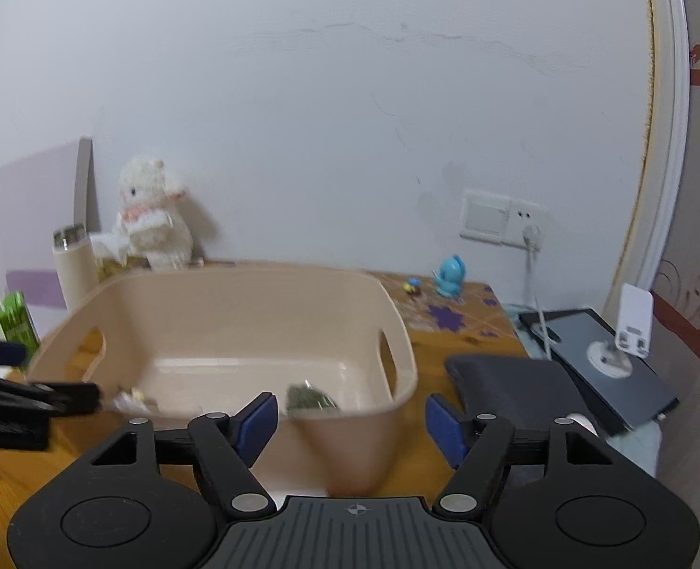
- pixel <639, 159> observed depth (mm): 514
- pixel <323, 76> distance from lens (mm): 530
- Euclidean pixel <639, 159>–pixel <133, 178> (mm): 976
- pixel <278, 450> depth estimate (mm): 193
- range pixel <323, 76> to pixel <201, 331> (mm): 455
